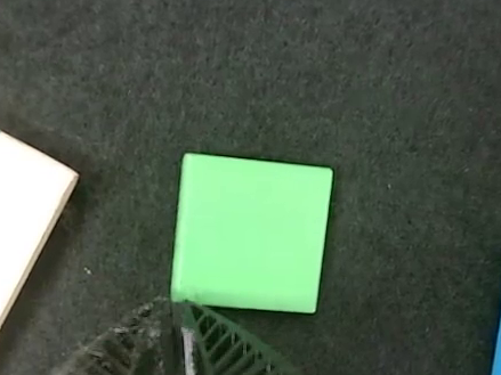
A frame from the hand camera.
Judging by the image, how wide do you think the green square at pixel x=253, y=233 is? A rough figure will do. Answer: 4 cm.
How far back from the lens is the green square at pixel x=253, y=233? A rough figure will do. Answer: 13 cm.
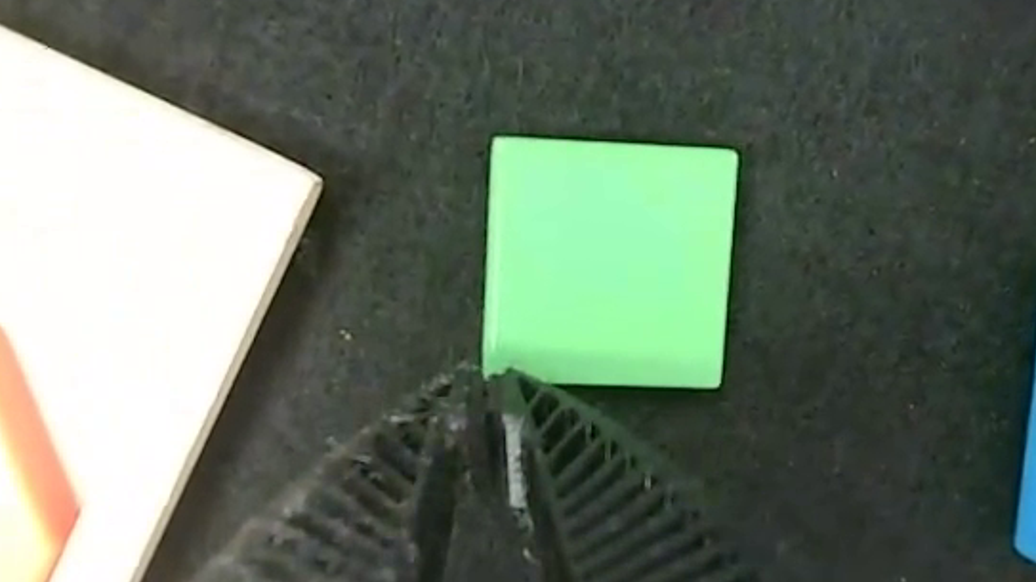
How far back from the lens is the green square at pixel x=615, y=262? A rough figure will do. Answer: 13 cm.
